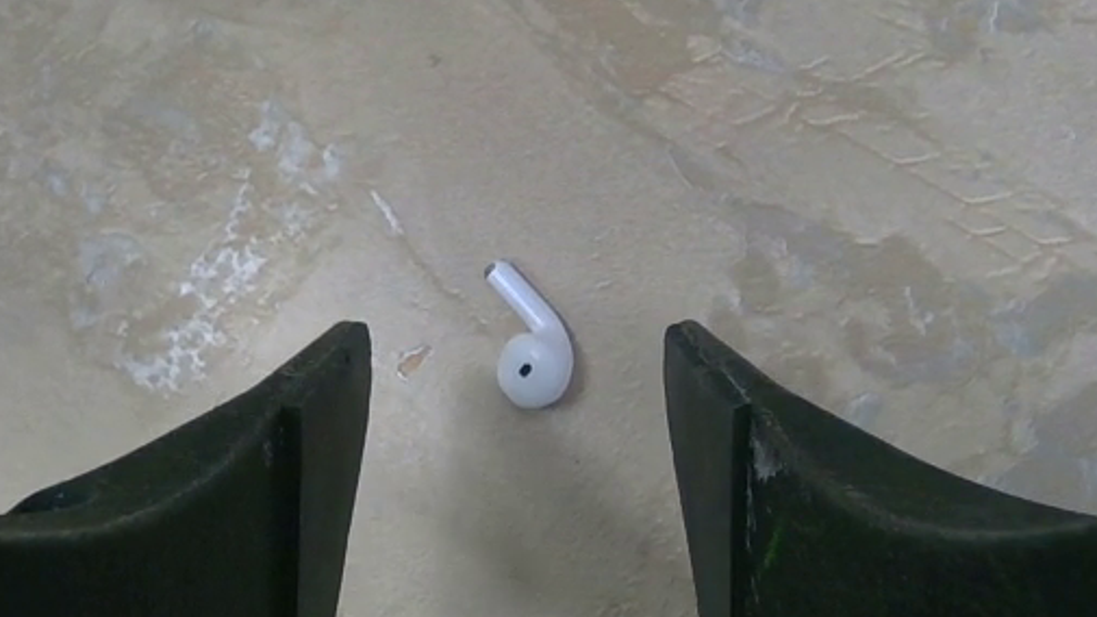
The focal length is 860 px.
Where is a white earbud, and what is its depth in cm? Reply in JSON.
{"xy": [535, 361], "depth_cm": 17.4}
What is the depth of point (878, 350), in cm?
17.7
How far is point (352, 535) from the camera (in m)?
0.183
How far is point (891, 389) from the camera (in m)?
0.174
